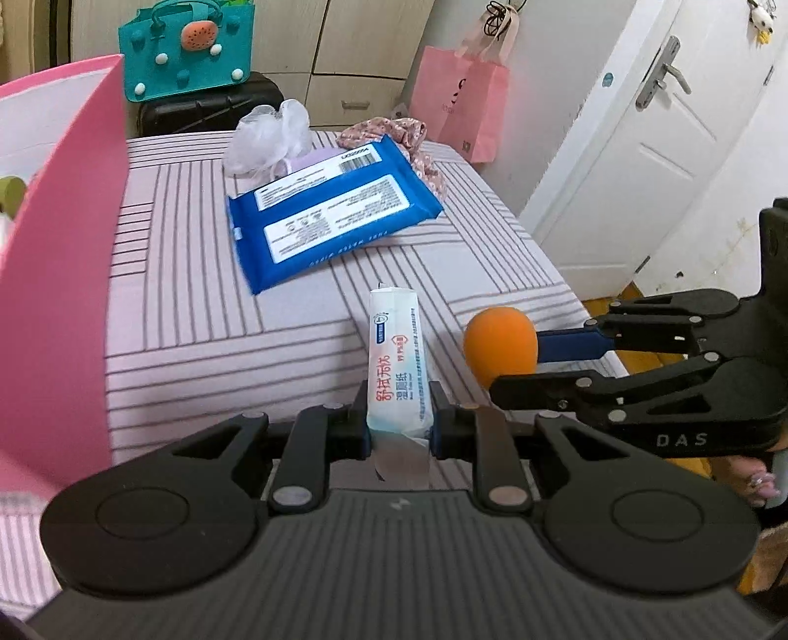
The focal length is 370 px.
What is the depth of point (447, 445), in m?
0.102
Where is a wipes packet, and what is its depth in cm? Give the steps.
Location: (398, 369)
Edge pixels: (368, 361), (426, 363)
Size in the image = sqrt((426 - 368)^2 + (363 - 361)^2) = 58 px
Physical size: about 2.1 cm
Distance = focal length * physical size / size in the image = 370 * 2.1 / 58 = 13.4 cm
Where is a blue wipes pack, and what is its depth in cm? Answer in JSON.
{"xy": [330, 217], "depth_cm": 22.0}
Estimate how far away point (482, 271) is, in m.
0.292
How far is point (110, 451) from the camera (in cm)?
12.3
